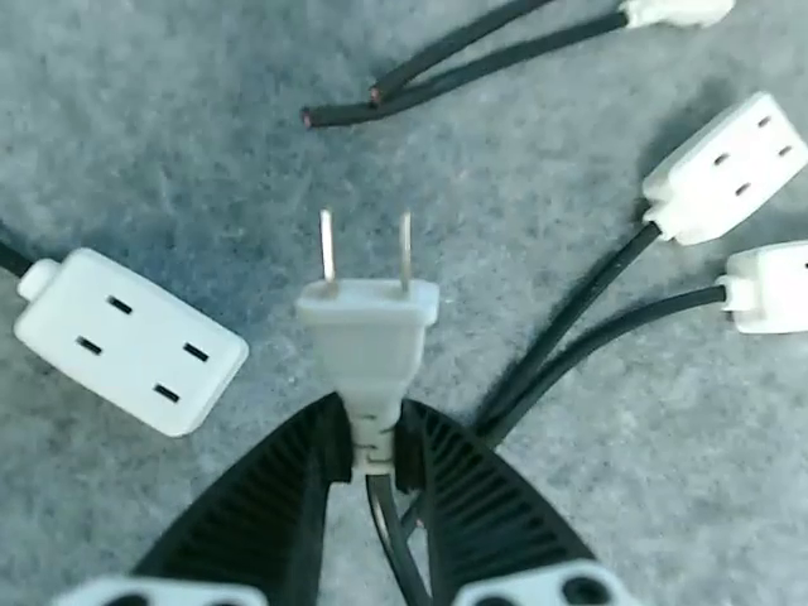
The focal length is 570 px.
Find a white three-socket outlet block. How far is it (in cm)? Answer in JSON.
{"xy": [133, 342], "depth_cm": 14.4}
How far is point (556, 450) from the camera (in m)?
0.183
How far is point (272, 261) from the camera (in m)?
0.173
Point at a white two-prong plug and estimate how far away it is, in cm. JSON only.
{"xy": [368, 328], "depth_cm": 10.6}
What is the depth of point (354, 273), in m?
0.177
